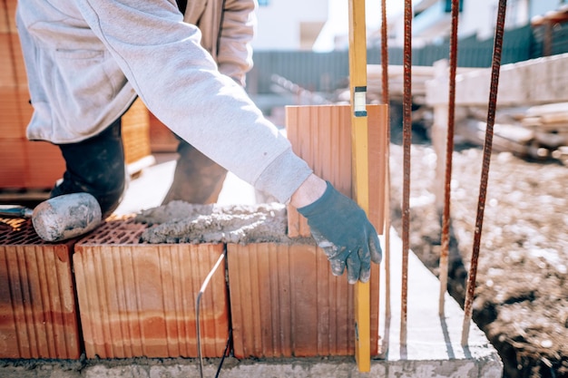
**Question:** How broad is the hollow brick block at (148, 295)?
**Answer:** 32.4 cm

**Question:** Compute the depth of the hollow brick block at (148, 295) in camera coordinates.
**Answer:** 111.7 cm

